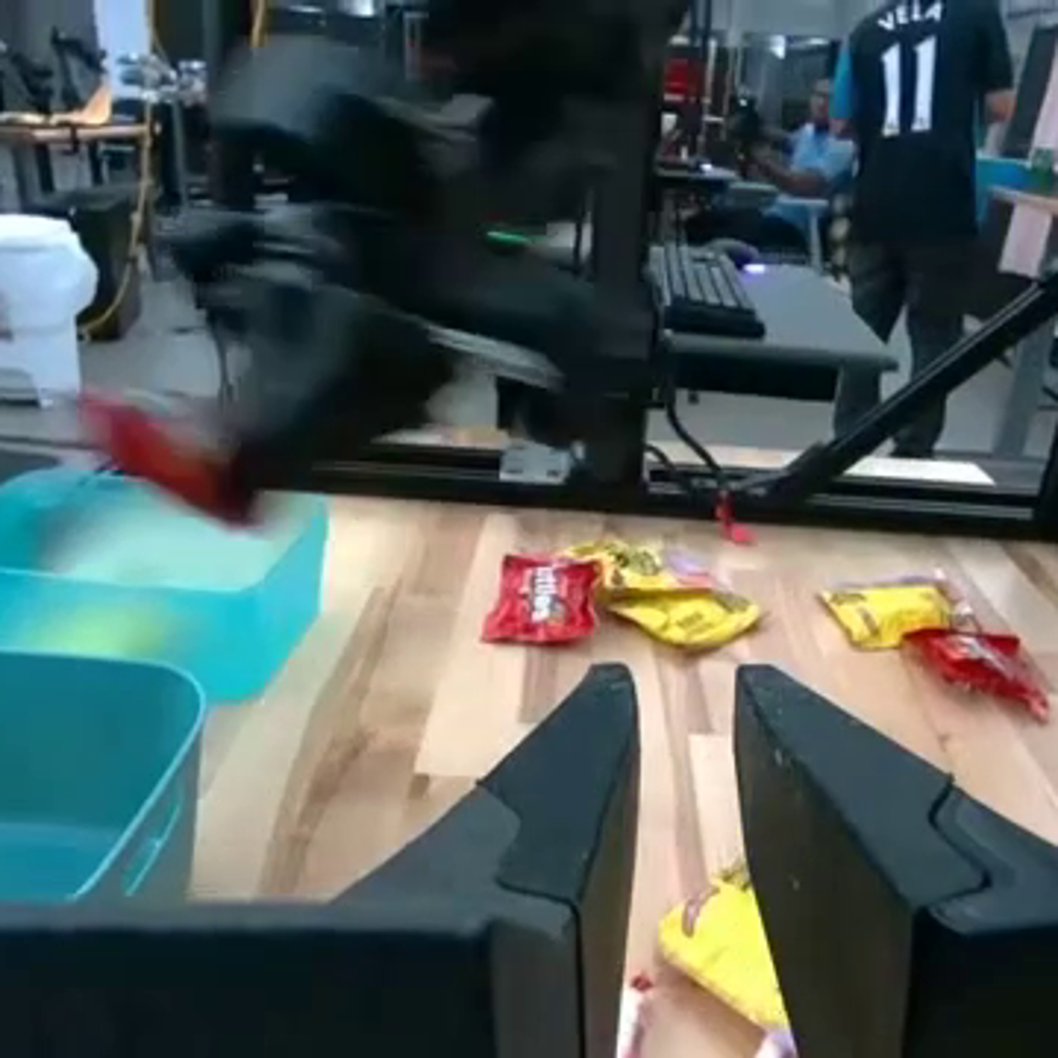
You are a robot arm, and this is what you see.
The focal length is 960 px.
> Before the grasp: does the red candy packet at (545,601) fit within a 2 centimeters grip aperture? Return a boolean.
false
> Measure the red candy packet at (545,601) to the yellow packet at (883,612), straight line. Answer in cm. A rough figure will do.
21
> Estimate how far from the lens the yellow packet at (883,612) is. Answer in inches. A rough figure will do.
24
